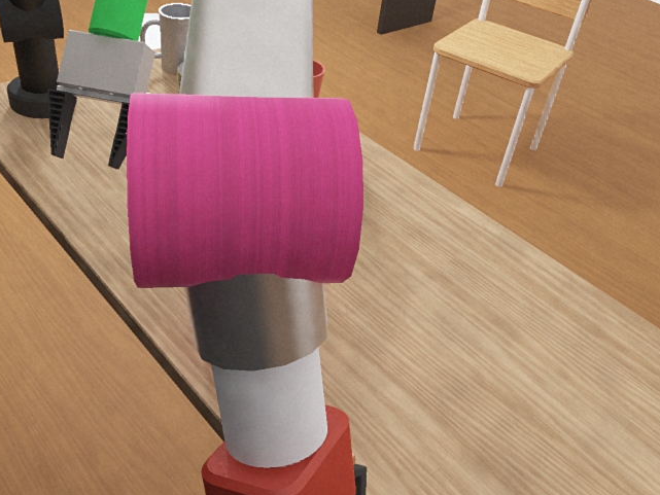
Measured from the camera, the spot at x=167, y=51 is 1240 mm away.
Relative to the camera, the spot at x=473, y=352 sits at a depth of 814 mm.
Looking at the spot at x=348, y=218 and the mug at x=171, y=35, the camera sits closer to the spot at x=348, y=218.
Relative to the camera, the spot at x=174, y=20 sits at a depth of 1197 mm.
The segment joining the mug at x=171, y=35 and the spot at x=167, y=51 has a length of 35 mm.
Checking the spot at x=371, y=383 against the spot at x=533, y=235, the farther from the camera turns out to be the spot at x=533, y=235.
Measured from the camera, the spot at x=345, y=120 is 268 mm away.
